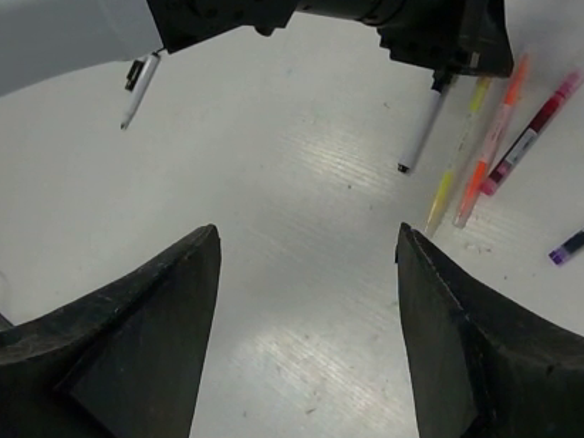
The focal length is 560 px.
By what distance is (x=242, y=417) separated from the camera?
0.474 meters

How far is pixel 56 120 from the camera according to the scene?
0.641 m

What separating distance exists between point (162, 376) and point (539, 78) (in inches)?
15.72

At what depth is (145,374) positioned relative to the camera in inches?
3.71

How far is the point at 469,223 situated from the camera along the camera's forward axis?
418 mm

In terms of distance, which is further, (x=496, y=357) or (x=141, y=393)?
(x=141, y=393)

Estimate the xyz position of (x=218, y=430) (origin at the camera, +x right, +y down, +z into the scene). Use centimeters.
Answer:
(-6.0, 17.4, 48.1)

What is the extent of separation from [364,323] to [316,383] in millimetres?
61

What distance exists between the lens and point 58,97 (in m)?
0.647

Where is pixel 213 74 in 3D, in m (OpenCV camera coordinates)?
(-0.078, -0.144, 0.553)

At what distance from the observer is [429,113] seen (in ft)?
1.459

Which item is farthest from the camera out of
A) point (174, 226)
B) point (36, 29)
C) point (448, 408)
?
point (174, 226)

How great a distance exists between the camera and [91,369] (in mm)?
73

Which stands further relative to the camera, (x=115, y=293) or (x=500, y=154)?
(x=500, y=154)

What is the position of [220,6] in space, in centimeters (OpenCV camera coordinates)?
(-3.2, -9.5, 24.4)

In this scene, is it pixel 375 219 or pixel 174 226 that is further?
pixel 174 226

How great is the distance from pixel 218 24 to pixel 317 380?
0.975 ft

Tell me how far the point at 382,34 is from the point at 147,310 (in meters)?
0.321

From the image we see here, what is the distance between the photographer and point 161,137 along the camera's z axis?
22.34 inches

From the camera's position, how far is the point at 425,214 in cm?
43.4

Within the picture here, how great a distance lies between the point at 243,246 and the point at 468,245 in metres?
0.195

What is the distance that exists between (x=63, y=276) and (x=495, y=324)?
57.3 cm

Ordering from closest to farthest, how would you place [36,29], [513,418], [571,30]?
1. [513,418]
2. [36,29]
3. [571,30]
